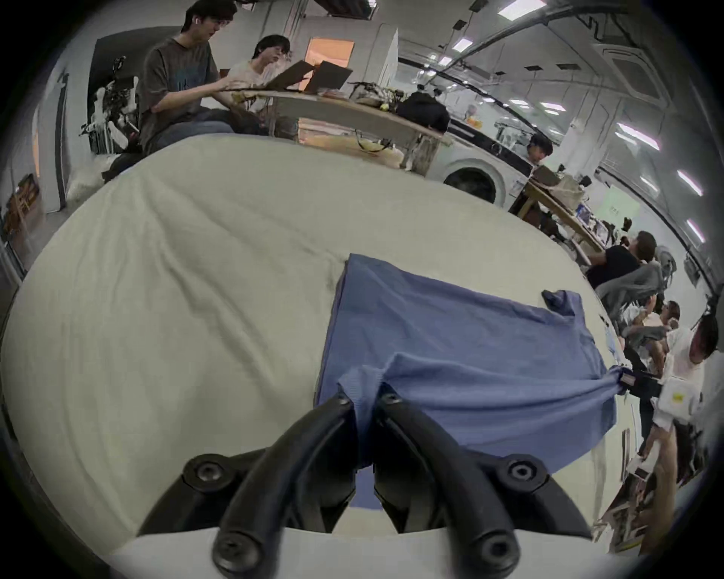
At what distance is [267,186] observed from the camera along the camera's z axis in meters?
0.363

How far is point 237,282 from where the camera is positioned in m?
0.212

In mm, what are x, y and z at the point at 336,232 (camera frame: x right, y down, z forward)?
(-38, -88, 316)

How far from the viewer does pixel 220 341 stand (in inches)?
6.61

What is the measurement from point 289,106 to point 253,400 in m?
1.227

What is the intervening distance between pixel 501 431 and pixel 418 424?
20.2 centimetres

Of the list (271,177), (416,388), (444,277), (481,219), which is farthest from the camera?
(481,219)

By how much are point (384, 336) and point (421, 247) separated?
0.198 meters

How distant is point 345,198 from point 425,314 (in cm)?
28.0

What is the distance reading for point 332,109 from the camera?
744 mm

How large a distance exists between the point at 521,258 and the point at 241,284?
24.89 inches

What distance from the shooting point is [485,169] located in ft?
3.065

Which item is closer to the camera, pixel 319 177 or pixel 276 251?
pixel 276 251

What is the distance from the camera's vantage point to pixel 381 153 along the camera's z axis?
4.222 ft

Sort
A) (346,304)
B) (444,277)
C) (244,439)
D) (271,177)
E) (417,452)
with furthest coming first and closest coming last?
(271,177) > (444,277) > (346,304) > (244,439) > (417,452)

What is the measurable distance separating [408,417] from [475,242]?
1.523 feet

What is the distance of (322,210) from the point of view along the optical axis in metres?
0.349

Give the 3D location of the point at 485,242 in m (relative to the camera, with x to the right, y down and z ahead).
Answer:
(0.299, -0.116, 0.460)

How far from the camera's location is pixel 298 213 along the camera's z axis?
0.323 m

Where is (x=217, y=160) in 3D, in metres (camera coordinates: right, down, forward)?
(-0.379, -0.338, 0.410)

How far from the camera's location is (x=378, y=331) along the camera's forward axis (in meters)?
0.219

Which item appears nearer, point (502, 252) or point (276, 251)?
point (276, 251)

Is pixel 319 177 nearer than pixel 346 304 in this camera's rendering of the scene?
No
